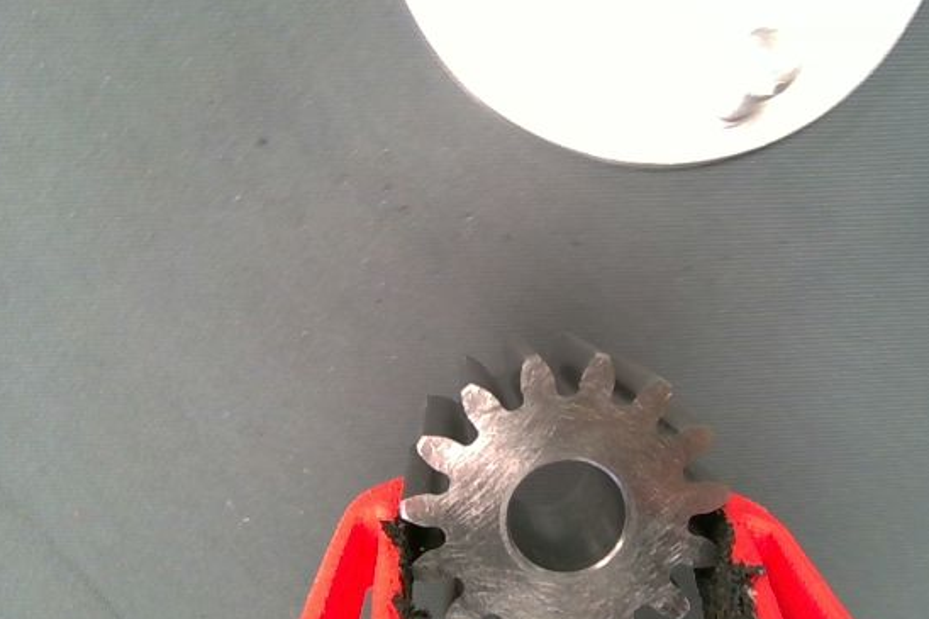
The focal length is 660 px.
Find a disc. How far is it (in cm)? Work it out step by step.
Pixel: (628, 66)
Opposite edges: (433, 48), (890, 48)
Apparent span = 890 - 433 = 457 px
True span ~ 11.1 cm
Depth = focal length * true span / apparent span = 660 * 11.1 / 457 = 16.0 cm
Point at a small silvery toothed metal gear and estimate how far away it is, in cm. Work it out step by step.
Pixel: (568, 504)
Opposite edges: (446, 476), (712, 545)
Apparent span = sqrt((712 - 446)**2 + (545 - 476)**2) = 275 px
True span ~ 3.5 cm
Depth = focal length * true span / apparent span = 660 * 3.5 / 275 = 8.4 cm
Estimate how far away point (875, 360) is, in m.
0.173
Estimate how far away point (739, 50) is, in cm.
15.8
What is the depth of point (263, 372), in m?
0.166
